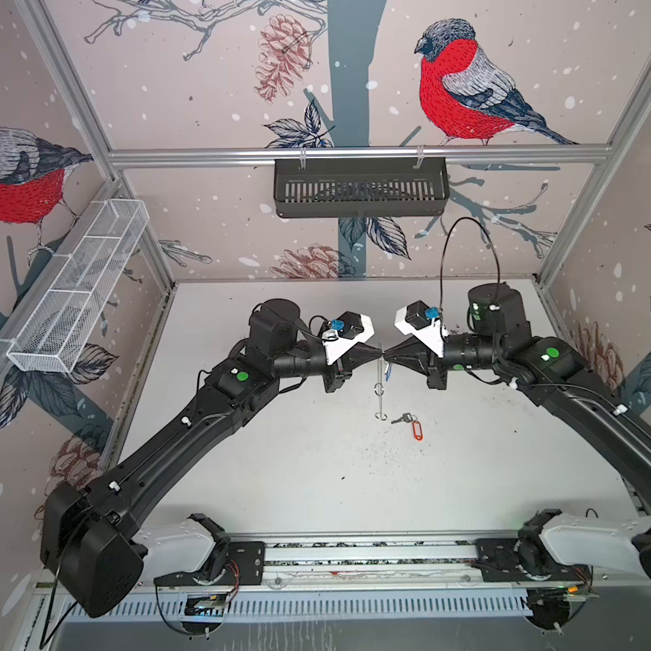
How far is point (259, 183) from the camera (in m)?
1.038
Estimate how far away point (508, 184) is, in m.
1.049
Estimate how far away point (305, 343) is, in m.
0.619
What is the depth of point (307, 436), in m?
0.915
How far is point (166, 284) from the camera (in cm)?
128.0
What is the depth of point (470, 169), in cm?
102.2
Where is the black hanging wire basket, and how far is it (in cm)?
(326, 190), 109.9 cm
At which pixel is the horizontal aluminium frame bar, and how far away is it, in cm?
(497, 155), 97.2 cm
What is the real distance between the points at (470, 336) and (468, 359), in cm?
3.8
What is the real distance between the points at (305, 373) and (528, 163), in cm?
81.7
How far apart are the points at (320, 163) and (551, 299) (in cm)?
84.4
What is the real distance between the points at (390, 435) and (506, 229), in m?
0.695
